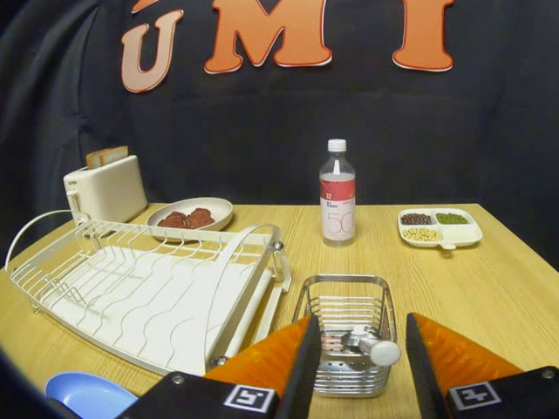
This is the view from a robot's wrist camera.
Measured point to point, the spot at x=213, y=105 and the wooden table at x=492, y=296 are seven hundred seventy-one millimetres apart.
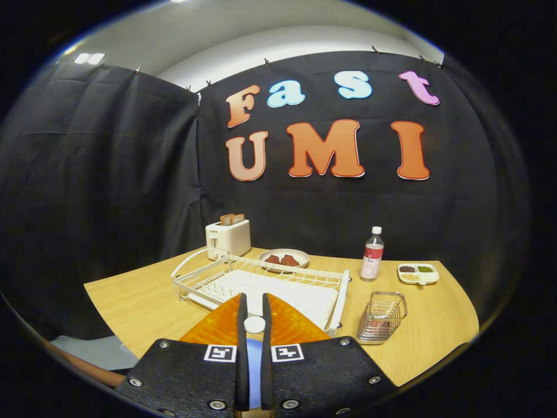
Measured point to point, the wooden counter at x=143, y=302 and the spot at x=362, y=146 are one thousand nine millimetres apart.
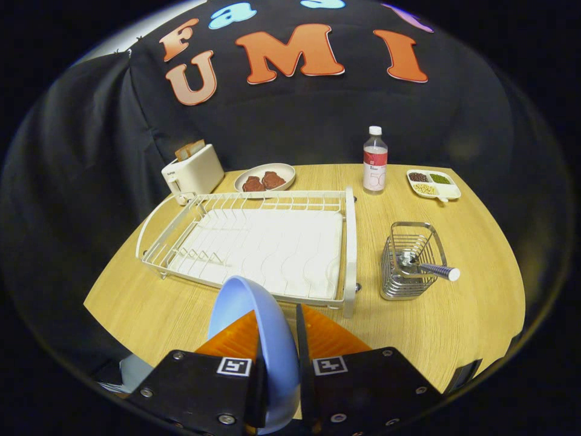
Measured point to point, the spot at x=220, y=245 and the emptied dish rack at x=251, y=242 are seventy-one millimetres apart.
